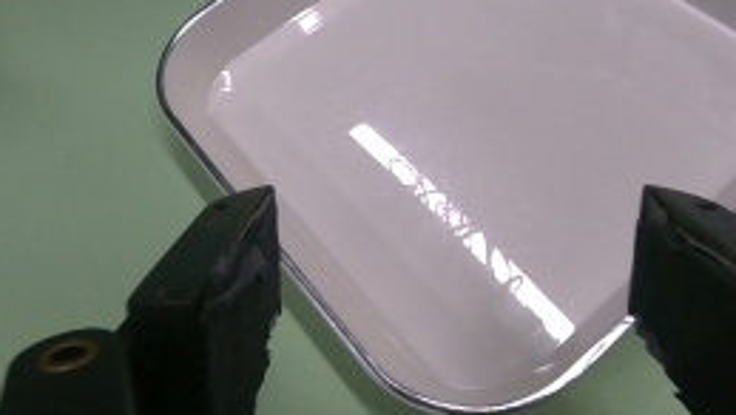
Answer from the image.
### what is distance between the surface at (572, 282) and the surface at (316, 123)
0.09 metres

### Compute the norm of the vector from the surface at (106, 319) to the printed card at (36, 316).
Not visible

### What's the distance from my viewpoint to the dish at (498, 123)?
0.18 metres

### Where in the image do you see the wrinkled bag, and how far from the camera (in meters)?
Not in frame

